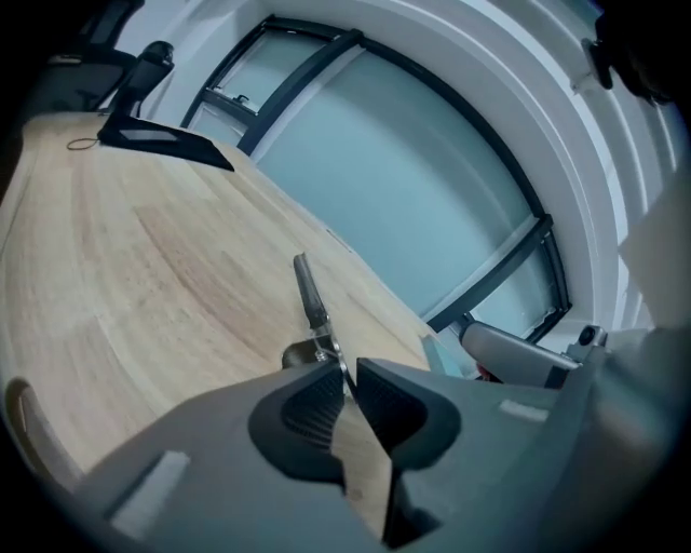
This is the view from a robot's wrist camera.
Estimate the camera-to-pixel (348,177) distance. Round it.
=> In camera coordinates, pixel (348,177) has a depth of 85 centimeters.
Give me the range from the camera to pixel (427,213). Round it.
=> Measured from the camera, pixel (427,213) is 84 centimeters away.
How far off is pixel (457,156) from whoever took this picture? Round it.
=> The camera sees pixel (457,156) at a depth of 69 centimeters.
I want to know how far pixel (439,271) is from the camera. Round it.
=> Looking through the camera, pixel (439,271) is about 93 centimeters away.
